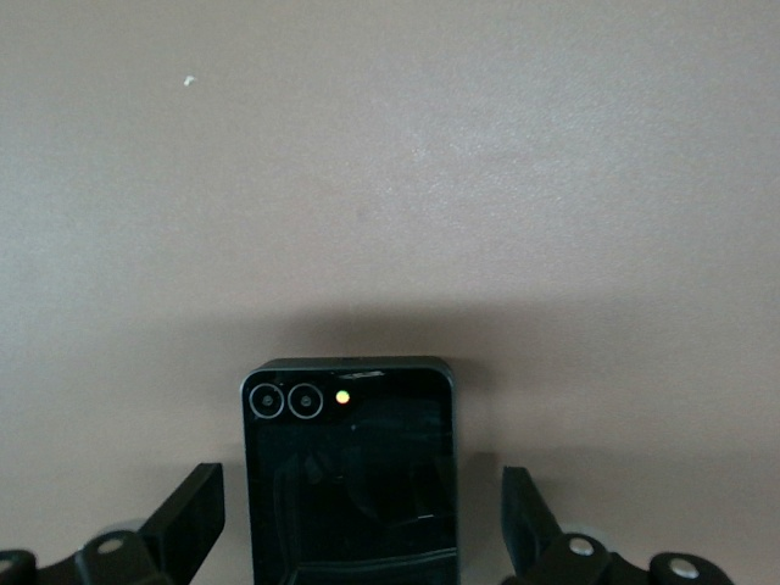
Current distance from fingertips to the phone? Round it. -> It measures 1 in.
